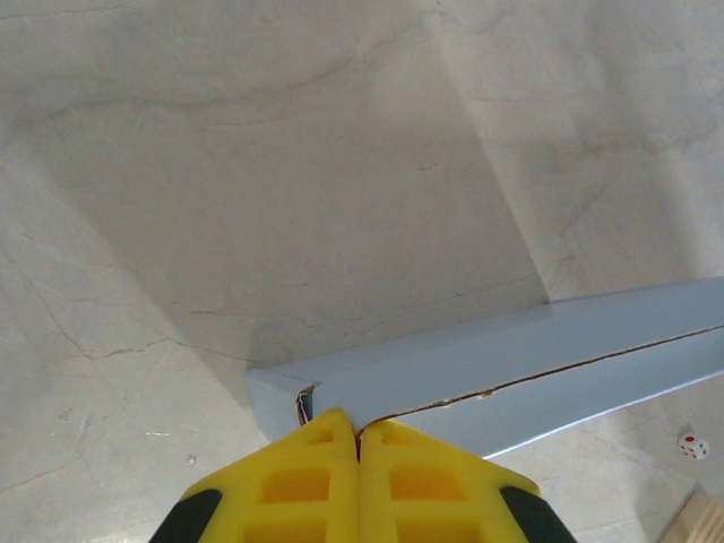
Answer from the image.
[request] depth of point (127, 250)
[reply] Somewhere near 8.3 inches.
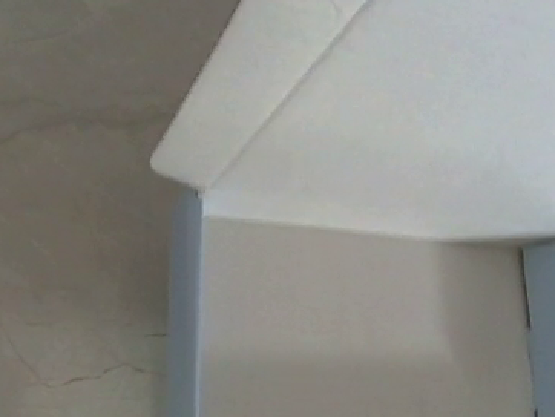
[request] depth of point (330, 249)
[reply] Somewhere near 12.8 inches.
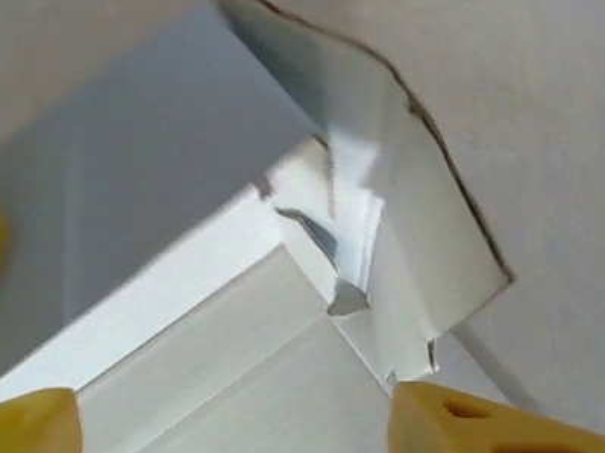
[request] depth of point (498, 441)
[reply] Somewhere near 3.0 inches.
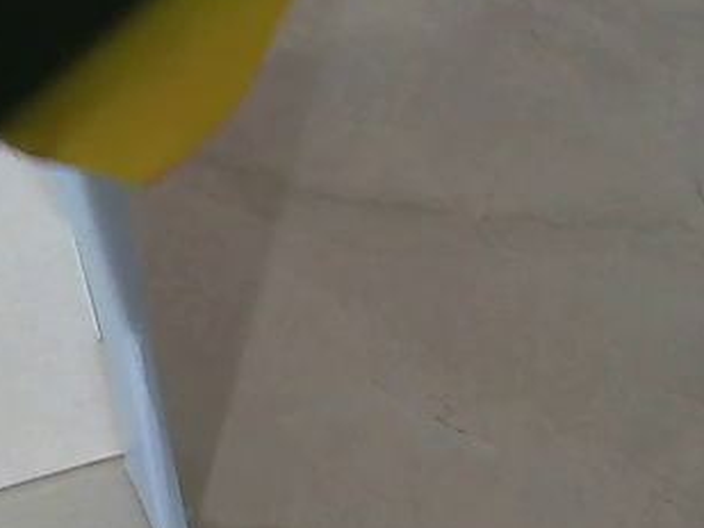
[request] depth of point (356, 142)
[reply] Somewhere near 12.0 inches.
